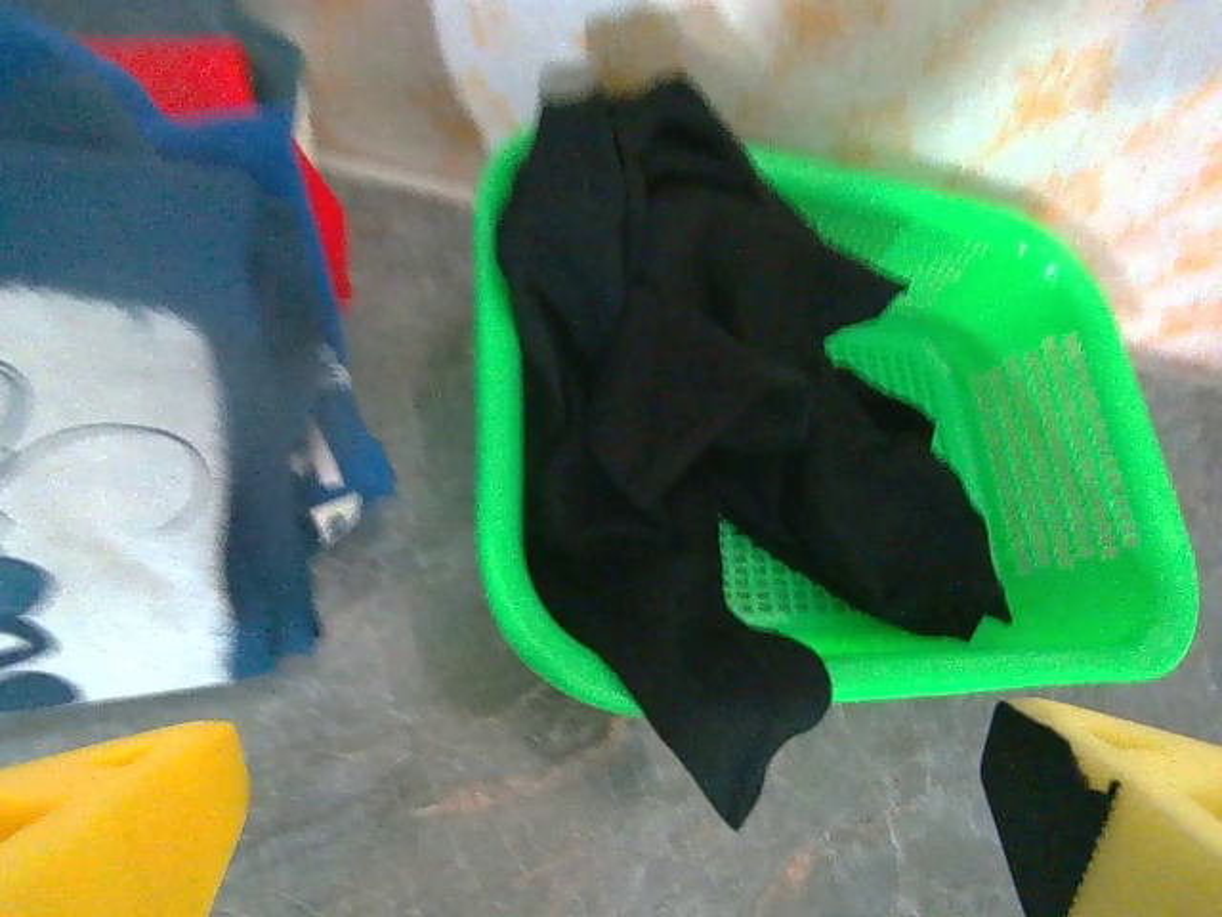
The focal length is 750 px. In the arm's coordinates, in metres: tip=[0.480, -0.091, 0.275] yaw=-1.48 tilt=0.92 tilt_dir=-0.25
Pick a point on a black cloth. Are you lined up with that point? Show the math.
Black cloth: pixel (680, 300)
Spot straight below the gripper: (377, 762)
Offset right in the picture ≈ 0.089 m
Offset up in the picture ≈ 0.176 m
Picture right, in the arm's axes = (cos(yaw), sin(yaw)) = (cos(-1.48), sin(-1.48)) = (0.091, -0.996)
Picture up, in the arm's axes = (-sin(yaw), cos(yaw)) = (0.996, 0.091)
Move = offset right · picture right + offset up · picture up = 0.089 · (0.091, -0.996) + 0.176 · (0.996, 0.091) = (0.183, -0.073) m
Target = tip + move = (0.480, -0.091) + (0.183, -0.073) = (0.663, -0.164) m
Distance to move = √(0.183² + (-0.073)²) = 0.197 m
Lined up (within 0.02 m)? 0.197 ≥ 0.02, so no
